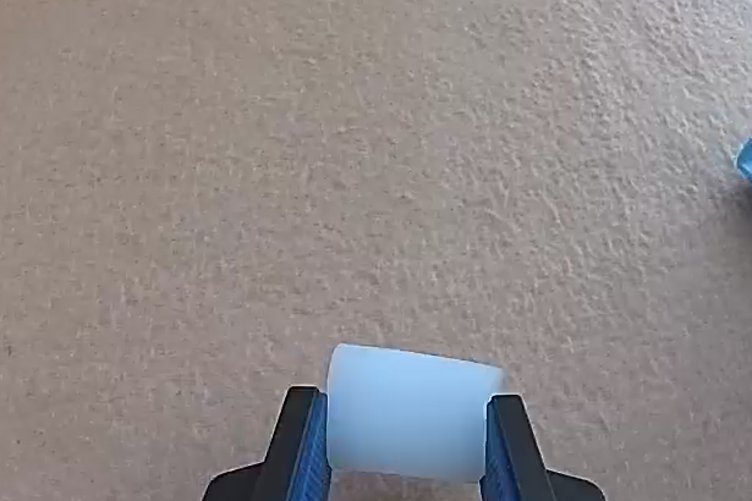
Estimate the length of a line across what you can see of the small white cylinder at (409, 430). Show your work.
Physical span: about 2.0 cm
Opposite edges: (405, 474), (417, 353)
Apparent span = sqrt((417 - 405)^2 + (474 - 353)^2) = 122 px
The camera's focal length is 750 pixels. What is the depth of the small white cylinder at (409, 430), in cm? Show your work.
Depth = focal length * physical span / apparent span = 750 * 2.0 / 122 = 12.3 cm
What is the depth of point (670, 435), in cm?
15.0
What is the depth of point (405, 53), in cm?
19.4
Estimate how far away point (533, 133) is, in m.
0.187
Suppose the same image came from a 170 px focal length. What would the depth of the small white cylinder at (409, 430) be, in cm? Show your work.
Depth = focal length * physical span / apparent span = 170 * 2.0 / 122 = 2.8 cm
